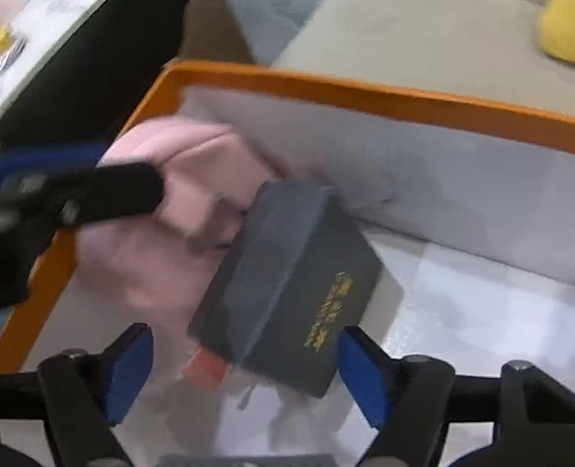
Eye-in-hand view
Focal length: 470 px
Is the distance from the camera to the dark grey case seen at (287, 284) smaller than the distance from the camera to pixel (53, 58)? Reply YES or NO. YES.
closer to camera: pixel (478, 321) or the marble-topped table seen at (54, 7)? Pixel (478, 321).
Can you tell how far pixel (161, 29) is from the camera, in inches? 26.4 inches.
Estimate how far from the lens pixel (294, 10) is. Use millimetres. 1110 millimetres.
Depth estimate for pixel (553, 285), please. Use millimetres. 200 millimetres.
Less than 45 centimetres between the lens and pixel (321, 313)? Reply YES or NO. YES.
